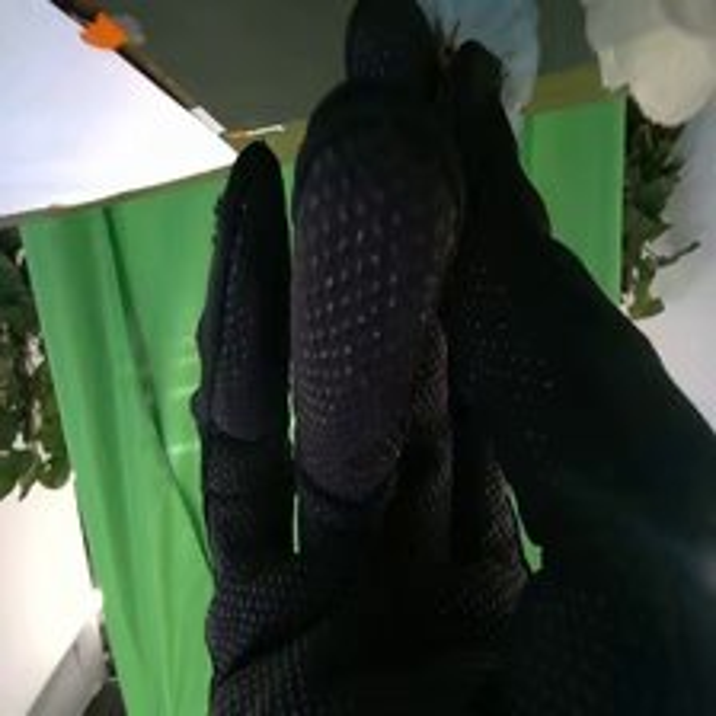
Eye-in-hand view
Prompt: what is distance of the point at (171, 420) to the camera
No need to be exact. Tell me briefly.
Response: I'd estimate 1.2 m.

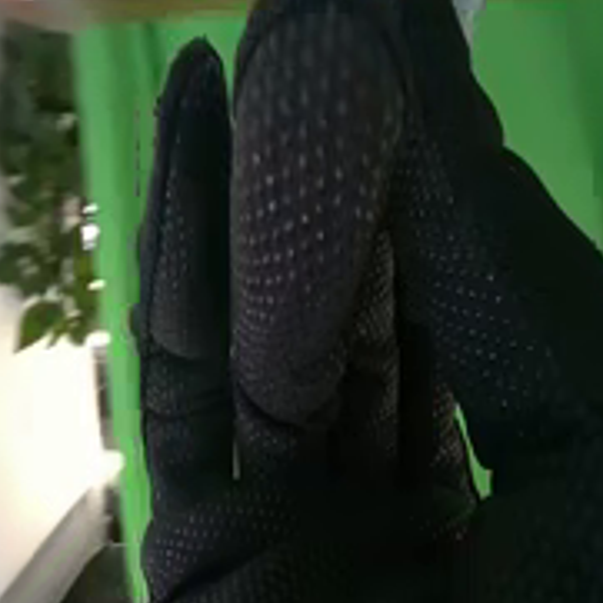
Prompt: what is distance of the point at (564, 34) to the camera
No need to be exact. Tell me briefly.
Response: I'd estimate 1.0 m.

